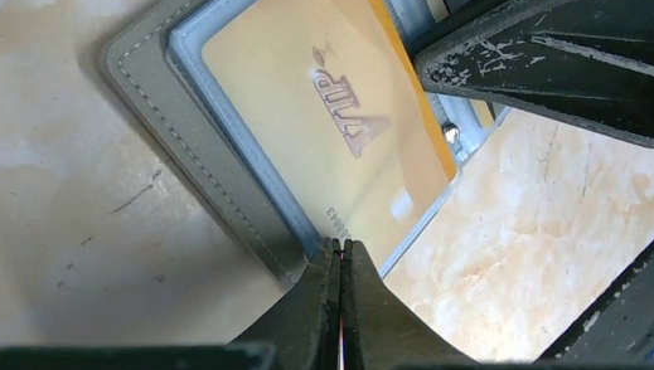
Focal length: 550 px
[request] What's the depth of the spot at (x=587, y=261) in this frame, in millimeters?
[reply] Estimated at 276 mm.
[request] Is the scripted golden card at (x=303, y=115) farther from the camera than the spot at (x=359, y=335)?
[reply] Yes.
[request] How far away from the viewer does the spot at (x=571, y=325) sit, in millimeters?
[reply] About 274 mm.
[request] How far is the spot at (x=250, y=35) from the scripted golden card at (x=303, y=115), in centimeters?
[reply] ~2.4 cm
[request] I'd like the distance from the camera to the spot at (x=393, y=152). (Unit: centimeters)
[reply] Somewhere near 16.0 cm.
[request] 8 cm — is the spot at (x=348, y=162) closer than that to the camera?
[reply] No.
